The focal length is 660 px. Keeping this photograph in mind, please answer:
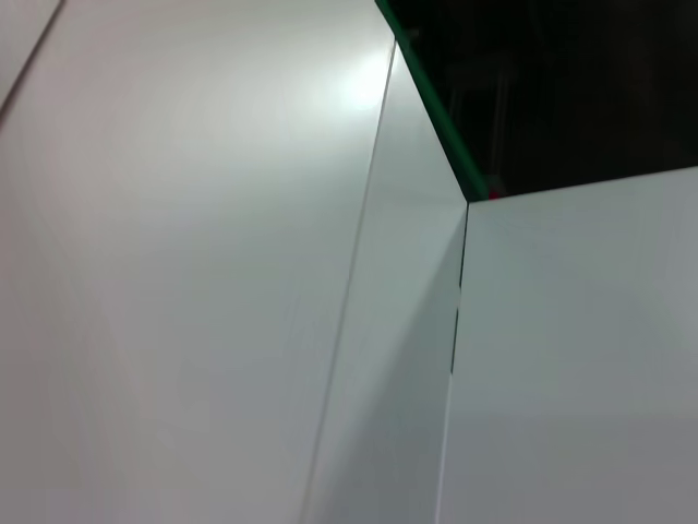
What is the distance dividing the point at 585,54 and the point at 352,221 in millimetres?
2394

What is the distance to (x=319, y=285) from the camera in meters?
0.698

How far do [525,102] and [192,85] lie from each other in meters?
2.567

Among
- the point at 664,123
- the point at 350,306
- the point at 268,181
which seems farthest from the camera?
the point at 664,123

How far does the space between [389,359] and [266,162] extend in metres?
0.344

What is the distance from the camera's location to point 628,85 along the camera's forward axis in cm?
275.2

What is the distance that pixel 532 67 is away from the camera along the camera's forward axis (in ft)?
9.351

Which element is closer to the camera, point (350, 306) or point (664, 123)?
point (350, 306)

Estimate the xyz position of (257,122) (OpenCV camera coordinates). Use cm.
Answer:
(-7.7, -13.1, 60.9)

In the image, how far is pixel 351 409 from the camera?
747 millimetres

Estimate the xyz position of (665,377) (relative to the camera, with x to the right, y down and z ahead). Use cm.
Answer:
(43.7, 15.0, 90.6)

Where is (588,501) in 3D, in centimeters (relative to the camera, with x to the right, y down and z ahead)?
(31.9, 30.6, 87.0)

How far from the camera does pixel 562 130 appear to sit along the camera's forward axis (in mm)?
2831

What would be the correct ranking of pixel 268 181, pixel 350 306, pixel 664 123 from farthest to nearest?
pixel 664 123
pixel 350 306
pixel 268 181

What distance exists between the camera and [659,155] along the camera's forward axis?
8.953 ft

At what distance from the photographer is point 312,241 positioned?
69.2cm

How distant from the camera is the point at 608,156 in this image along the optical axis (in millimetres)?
2784

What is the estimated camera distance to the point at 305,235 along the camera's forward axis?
2.234ft

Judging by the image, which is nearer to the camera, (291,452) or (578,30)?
(291,452)

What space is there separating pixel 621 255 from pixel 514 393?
0.272 m

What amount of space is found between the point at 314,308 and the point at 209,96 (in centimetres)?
24.4

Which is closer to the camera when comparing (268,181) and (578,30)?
(268,181)

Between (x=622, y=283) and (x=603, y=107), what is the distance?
2.022 m
